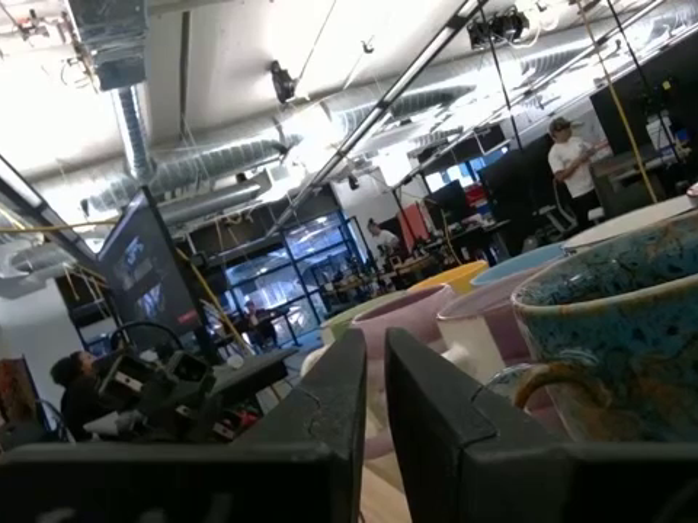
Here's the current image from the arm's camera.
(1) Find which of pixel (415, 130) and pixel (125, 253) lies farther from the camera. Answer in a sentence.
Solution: Of pixel (415, 130) and pixel (125, 253), the one with the larger depth is pixel (415, 130).
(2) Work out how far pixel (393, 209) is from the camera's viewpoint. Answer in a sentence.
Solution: In camera coordinates, pixel (393, 209) has a depth of 5.24m.
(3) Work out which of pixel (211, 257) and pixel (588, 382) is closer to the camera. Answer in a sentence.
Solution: Comparing how far pixel (211, 257) and pixel (588, 382) are from the camera, the nearer is pixel (588, 382).
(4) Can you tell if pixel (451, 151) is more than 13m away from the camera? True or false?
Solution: False.
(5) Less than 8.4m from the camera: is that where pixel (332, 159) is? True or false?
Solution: True.
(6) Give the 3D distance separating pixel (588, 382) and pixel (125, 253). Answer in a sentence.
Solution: Taking depth into account, pixel (588, 382) and pixel (125, 253) are 1.22m apart.
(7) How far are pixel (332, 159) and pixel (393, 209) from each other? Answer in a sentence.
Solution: Taking depth into account, pixel (332, 159) and pixel (393, 209) are 0.89m apart.
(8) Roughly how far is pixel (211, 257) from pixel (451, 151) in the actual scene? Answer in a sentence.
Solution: The distance of pixel (211, 257) from pixel (451, 151) is about 2.81m.
